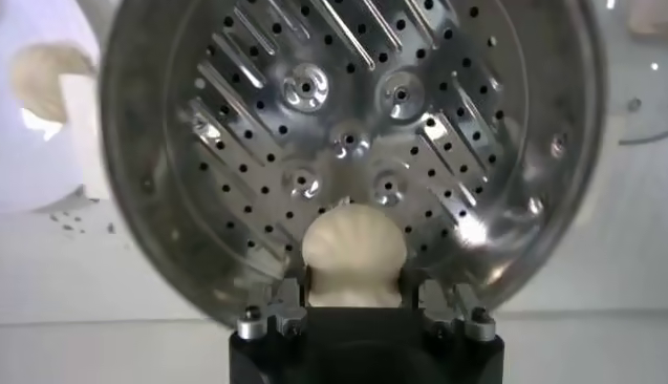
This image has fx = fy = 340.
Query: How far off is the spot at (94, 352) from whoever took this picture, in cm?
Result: 43.7 cm from the camera.
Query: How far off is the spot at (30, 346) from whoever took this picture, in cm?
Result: 44.5 cm from the camera.
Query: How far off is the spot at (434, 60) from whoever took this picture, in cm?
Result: 25.1 cm from the camera.
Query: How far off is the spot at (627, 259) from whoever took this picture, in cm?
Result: 49.8 cm from the camera.
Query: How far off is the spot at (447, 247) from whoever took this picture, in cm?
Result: 30.0 cm from the camera.
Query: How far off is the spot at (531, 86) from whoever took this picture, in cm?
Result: 24.7 cm from the camera.
